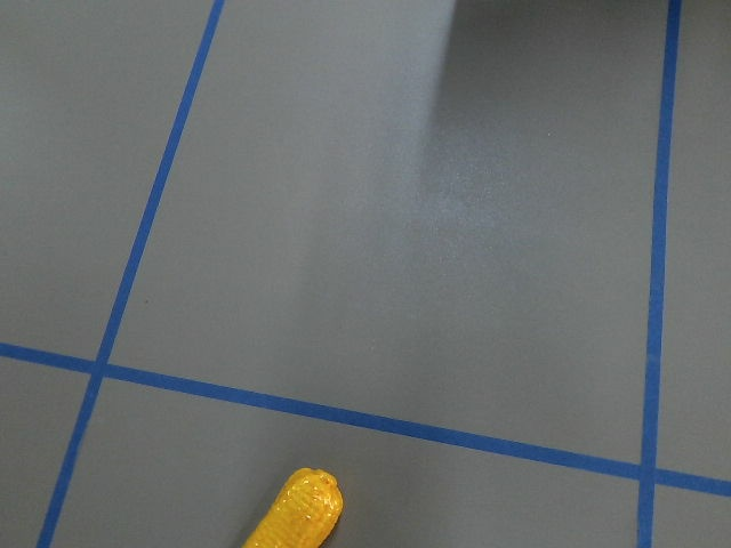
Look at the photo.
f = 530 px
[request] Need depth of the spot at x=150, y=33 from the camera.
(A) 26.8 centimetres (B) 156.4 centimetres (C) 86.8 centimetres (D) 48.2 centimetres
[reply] D
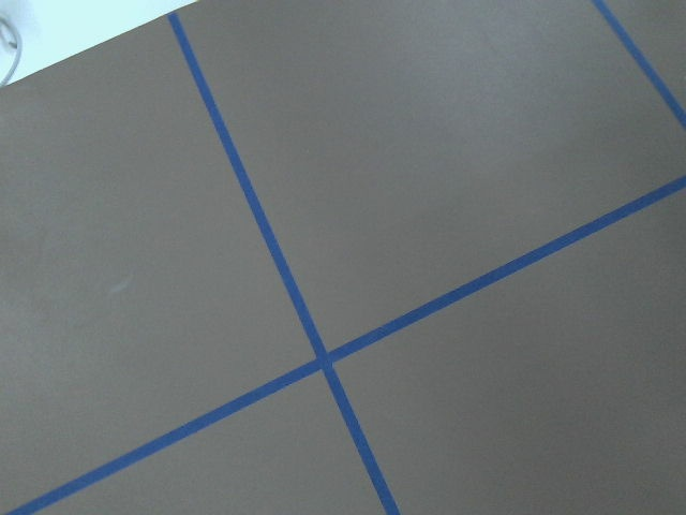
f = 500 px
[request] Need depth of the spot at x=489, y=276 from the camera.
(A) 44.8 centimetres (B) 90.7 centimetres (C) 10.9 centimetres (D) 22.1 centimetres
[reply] A
